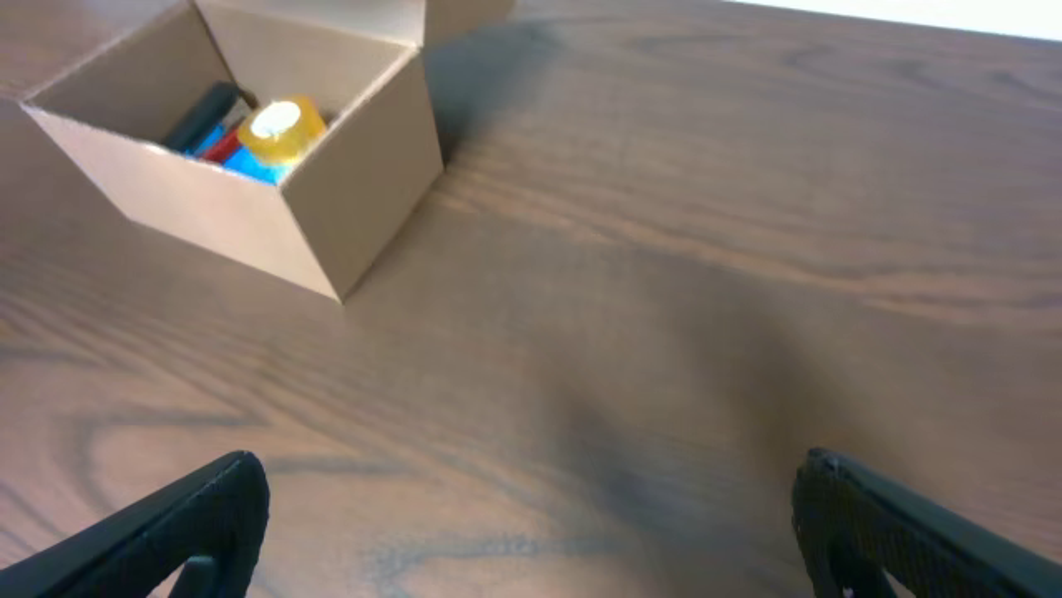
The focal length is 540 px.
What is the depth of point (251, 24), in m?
0.363
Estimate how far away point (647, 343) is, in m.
0.314
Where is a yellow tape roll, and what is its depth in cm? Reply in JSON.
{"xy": [282, 130], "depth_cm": 34.2}
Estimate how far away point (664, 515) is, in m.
0.260
